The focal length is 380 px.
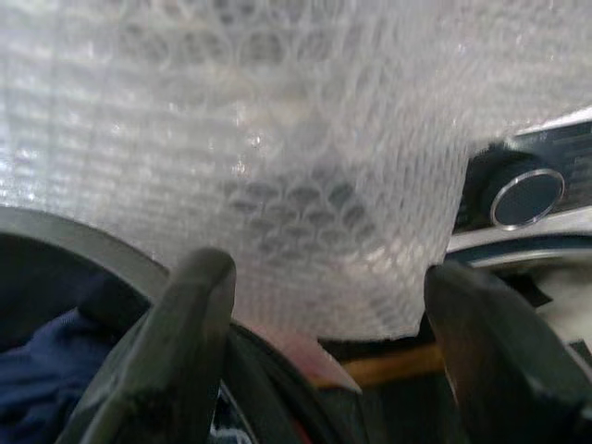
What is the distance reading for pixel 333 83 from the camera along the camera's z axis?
93 millimetres

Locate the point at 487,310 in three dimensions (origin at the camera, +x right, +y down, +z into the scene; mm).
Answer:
(36, 17, 71)

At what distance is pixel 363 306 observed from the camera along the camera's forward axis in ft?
0.585

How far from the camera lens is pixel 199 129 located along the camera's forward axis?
0.099 m

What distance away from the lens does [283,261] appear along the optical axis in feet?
0.479

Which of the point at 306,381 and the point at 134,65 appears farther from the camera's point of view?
the point at 306,381

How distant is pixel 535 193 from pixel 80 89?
0.270 metres

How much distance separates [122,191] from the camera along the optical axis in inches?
4.59

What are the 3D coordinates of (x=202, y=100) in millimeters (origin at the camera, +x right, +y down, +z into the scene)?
(-24, -30, 94)

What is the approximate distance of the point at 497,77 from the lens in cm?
14.8

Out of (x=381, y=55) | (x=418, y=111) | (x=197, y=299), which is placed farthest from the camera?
(x=418, y=111)

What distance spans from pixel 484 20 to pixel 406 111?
1.63 inches

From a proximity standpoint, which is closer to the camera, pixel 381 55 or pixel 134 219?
pixel 381 55

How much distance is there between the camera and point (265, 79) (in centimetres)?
9.0

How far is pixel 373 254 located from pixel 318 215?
1.47 inches

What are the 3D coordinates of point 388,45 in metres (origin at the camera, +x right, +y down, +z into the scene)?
(0.022, -0.044, 0.094)

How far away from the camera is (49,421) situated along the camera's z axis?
0.170 meters

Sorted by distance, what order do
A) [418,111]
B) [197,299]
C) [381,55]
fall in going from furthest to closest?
[418,111], [381,55], [197,299]

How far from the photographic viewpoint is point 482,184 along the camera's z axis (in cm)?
24.5

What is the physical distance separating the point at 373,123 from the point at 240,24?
0.046m

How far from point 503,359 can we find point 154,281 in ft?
0.311

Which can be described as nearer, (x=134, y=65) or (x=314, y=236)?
(x=134, y=65)

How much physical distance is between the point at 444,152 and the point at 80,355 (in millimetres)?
182
